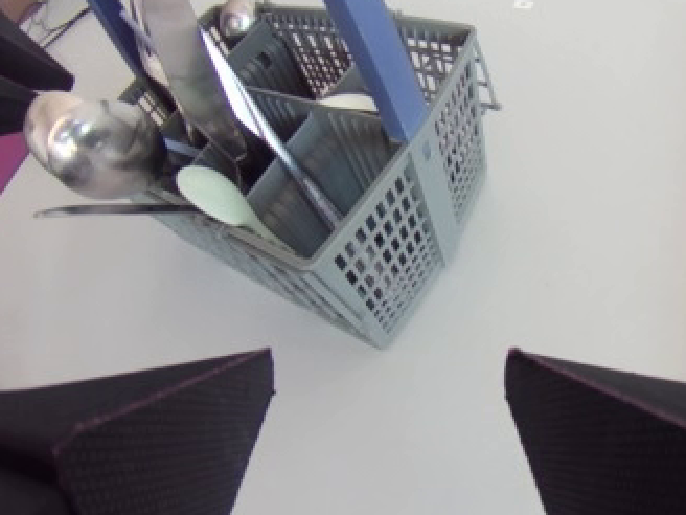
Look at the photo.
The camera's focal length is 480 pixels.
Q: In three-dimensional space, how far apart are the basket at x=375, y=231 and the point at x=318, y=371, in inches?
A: about 4.7 in
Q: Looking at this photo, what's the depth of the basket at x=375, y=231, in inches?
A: about 7.9 in
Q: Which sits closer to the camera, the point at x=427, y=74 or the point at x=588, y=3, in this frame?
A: the point at x=427, y=74
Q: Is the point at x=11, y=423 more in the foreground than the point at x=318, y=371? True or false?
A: true
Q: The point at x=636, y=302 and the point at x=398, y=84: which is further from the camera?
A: the point at x=636, y=302
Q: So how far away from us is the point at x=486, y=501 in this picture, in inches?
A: about 8.5 in
